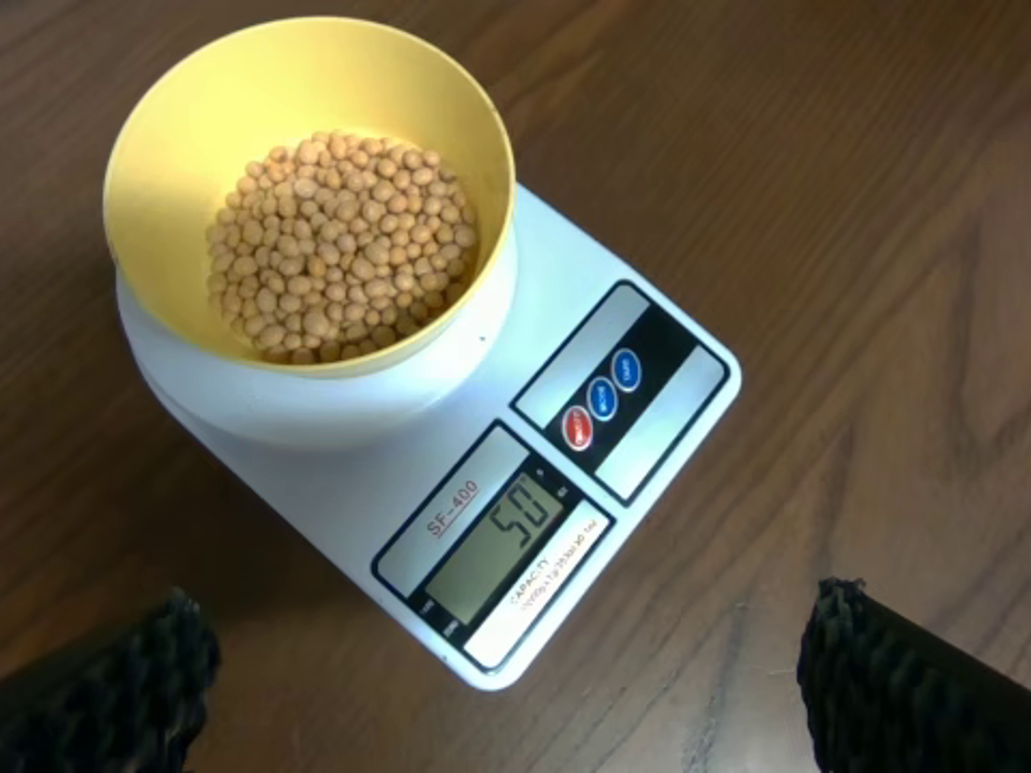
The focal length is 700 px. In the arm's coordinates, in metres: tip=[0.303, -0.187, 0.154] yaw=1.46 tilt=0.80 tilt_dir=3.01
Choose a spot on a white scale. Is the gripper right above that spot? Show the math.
White scale: pixel (473, 514)
Going straight down, the gripper lands at: (501, 636)
Gap right in the picture: about -0.009 m
Gap up in the picture: about 0.039 m
Picture right, in the arm's axes = (cos(yaw), sin(yaw)) = (cos(1.46), sin(1.46)) = (0.111, 0.994)
Picture up, in the arm's axes = (-sin(yaw), cos(yaw)) = (-0.994, 0.111)
Move = gap right * picture right + gap up * picture up = -0.009 * (0.111, 0.994) + 0.039 * (-0.994, 0.111) = (-0.040, -0.005) m
Target = tip + move = (0.303, -0.187) + (-0.040, -0.005) = (0.263, -0.192) m
Distance to move = sqrt((-0.040)^2 + (-0.005)^2) = 0.040 m
Lined up (within 0.02 m)? 0.040 >= 0.02, so no
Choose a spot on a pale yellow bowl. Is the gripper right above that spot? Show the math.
Pale yellow bowl: pixel (301, 76)
Going straight down, the gripper lands at: (501, 636)
Gap right in the picture: about -0.071 m
Gap up in the picture: about 0.176 m
Picture right, in the arm's axes = (cos(yaw), sin(yaw)) = (cos(1.46), sin(1.46)) = (0.111, 0.994)
Picture up, in the arm's axes = (-sin(yaw), cos(yaw)) = (-0.994, 0.111)
Move = gap right * picture right + gap up * picture up = -0.071 * (0.111, 0.994) + 0.176 * (-0.994, 0.111) = (-0.183, -0.051) m
Target = tip + move = (0.303, -0.187) + (-0.183, -0.051) = (0.120, -0.238) m
Distance to move = sqrt((-0.183)^2 + (-0.051)^2) = 0.190 m
Lined up (within 0.02 m)? 0.190 >= 0.02, so no
